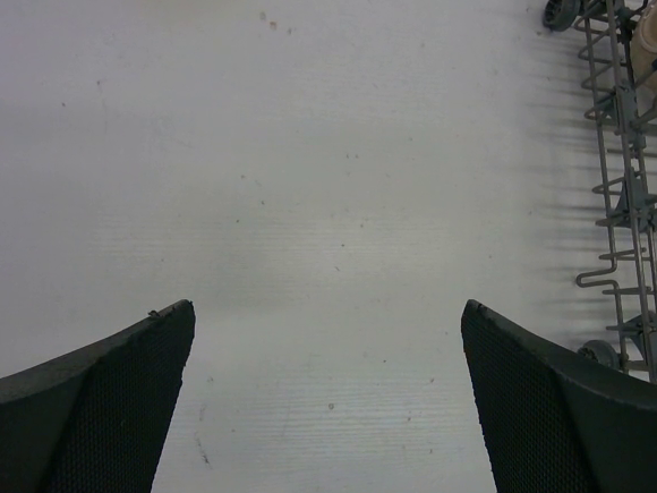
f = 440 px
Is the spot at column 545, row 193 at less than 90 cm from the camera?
Yep
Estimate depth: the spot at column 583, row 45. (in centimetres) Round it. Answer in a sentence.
It's about 43 cm away.
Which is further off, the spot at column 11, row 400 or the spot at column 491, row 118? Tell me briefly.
The spot at column 491, row 118, I'd say.
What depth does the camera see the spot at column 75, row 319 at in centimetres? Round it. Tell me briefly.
Depth: 30 cm.
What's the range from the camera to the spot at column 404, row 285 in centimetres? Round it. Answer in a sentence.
I'd estimate 36 cm.
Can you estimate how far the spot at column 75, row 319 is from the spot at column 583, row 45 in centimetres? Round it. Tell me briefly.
Best guess: 52 cm.
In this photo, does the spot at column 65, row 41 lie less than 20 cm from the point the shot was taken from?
Nope
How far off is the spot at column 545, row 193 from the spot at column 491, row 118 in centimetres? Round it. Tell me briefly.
Somewhere around 9 cm.
